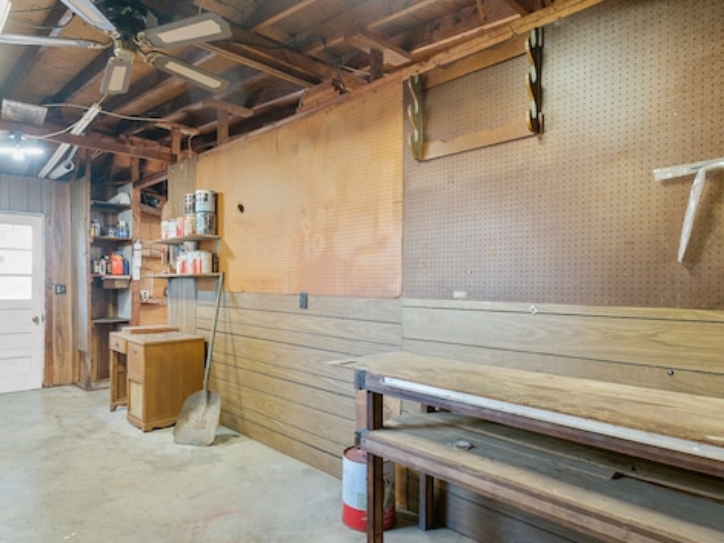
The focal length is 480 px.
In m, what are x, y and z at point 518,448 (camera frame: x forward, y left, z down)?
(1.89, -0.60, 0.68)

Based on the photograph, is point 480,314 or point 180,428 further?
point 180,428

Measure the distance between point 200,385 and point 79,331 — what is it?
242cm

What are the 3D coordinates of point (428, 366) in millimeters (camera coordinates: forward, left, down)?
(2169, -287, 425)

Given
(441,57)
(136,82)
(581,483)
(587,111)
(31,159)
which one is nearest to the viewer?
(581,483)

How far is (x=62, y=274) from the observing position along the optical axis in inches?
221

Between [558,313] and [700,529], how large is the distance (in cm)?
92

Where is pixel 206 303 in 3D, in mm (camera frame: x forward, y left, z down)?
(4182, 1380, 288)

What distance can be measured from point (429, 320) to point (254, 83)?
8.49ft

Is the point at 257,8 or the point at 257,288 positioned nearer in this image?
the point at 257,8

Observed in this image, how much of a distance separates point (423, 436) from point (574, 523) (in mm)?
671

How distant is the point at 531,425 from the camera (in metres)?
1.61

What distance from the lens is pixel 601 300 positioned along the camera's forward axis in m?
2.01

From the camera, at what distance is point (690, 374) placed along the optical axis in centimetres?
179

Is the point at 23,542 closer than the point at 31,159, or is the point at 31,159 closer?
the point at 23,542

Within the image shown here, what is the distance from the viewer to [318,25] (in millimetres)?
3050

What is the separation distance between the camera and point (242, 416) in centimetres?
381

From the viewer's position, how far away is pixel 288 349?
11.1 feet

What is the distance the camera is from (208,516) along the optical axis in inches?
97.7

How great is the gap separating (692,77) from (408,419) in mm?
1724

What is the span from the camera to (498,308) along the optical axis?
2286 mm

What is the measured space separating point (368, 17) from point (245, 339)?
2.40 metres

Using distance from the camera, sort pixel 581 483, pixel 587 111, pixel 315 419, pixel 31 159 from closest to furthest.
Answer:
1. pixel 581 483
2. pixel 587 111
3. pixel 315 419
4. pixel 31 159
